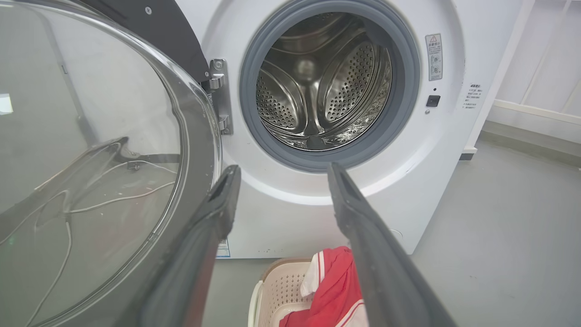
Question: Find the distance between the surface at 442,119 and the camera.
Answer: About 44.3 centimetres

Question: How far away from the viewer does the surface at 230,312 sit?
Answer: About 53.3 centimetres

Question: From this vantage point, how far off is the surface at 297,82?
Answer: About 77.0 centimetres

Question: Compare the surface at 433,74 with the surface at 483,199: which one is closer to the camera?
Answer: The surface at 433,74

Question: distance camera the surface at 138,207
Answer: About 27.8 centimetres

